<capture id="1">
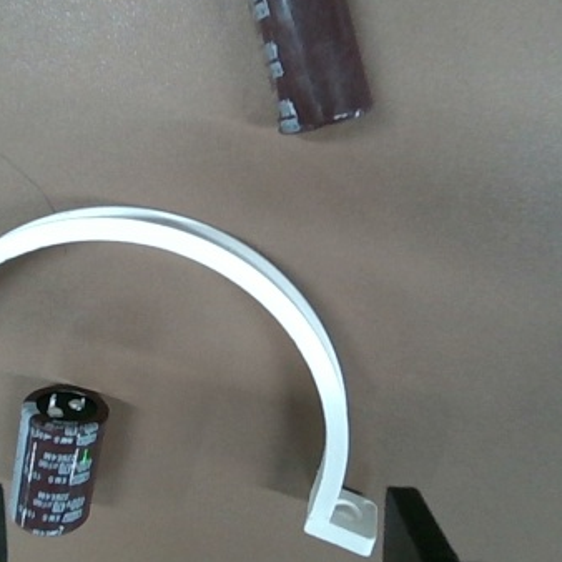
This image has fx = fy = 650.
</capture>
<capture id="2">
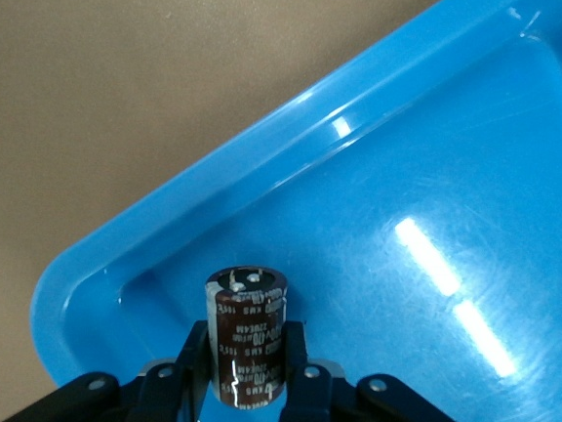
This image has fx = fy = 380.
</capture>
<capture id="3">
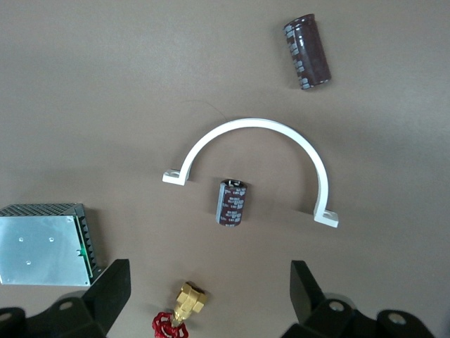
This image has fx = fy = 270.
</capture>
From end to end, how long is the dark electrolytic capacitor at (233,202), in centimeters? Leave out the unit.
5.2
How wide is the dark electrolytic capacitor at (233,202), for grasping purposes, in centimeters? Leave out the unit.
2.8
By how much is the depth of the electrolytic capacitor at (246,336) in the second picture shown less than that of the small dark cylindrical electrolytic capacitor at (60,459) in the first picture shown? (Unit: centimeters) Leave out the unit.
9.1
